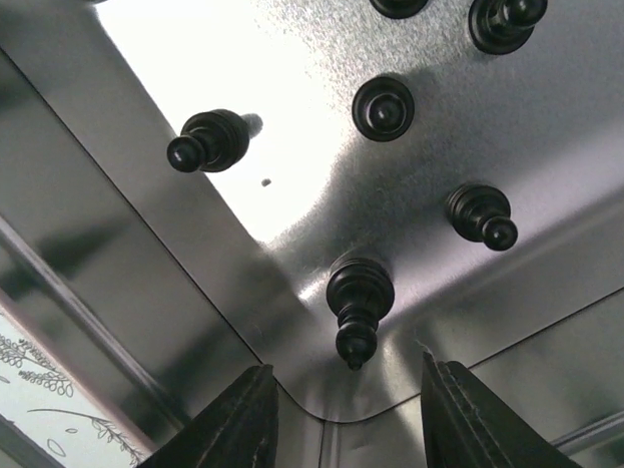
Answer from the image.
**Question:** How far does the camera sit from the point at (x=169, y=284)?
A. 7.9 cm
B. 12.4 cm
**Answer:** B

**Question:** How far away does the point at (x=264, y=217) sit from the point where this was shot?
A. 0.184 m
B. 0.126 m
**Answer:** B

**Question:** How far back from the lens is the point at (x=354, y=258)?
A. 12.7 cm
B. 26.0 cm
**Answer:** A

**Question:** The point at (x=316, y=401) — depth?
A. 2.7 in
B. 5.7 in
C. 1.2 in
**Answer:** B

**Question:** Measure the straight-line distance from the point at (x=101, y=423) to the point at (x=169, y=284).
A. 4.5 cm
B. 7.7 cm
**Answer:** B

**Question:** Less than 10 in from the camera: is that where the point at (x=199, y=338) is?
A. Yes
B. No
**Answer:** A

